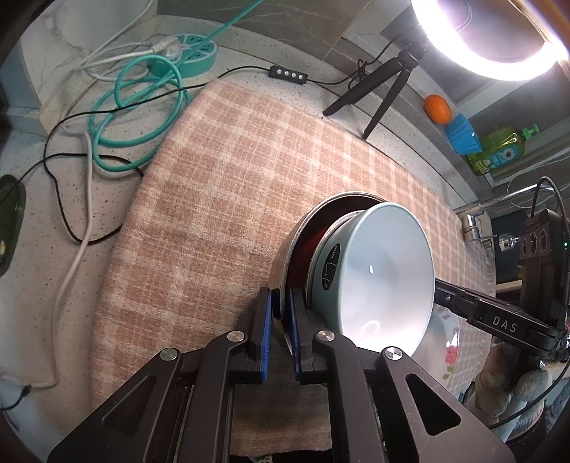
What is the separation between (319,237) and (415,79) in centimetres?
53.6

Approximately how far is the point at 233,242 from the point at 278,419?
0.186 meters

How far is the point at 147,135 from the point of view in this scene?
0.659 feet

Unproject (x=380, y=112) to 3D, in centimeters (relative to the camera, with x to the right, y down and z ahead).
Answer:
(16.4, -20.6, 29.4)

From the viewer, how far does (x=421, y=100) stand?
0.379m

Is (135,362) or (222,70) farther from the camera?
(222,70)

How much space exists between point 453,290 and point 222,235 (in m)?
0.204

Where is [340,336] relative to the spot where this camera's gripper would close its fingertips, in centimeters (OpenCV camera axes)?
(2.4, 0.4, -5.3)

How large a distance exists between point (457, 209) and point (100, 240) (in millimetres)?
660

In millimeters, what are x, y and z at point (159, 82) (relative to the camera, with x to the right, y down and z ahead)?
(-161, -205, 203)

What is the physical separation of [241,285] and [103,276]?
0.140m

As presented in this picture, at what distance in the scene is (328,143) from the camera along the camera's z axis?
269 millimetres

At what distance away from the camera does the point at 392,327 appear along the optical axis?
13.5 cm

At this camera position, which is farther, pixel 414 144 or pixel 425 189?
pixel 414 144

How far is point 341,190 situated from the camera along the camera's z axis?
252 mm

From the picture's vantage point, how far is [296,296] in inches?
4.29

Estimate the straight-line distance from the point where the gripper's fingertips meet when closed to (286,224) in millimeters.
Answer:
95

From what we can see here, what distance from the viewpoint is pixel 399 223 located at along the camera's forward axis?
5.29 inches

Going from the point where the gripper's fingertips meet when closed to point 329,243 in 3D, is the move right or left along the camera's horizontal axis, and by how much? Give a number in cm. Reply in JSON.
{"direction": "right", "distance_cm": 2.6}

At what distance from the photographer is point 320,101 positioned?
33.5 centimetres

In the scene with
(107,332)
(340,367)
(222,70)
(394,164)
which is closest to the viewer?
(340,367)

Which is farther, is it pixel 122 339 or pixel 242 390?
pixel 242 390

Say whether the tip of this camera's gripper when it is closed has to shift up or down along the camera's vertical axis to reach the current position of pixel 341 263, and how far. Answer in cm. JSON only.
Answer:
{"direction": "up", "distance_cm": 2.2}

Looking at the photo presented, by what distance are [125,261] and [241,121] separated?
18.8 centimetres

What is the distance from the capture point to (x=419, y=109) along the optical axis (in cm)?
35.1

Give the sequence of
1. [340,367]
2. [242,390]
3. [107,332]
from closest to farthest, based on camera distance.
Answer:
[340,367]
[107,332]
[242,390]

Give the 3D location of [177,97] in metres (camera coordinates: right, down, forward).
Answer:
(-0.141, -0.190, 0.230)
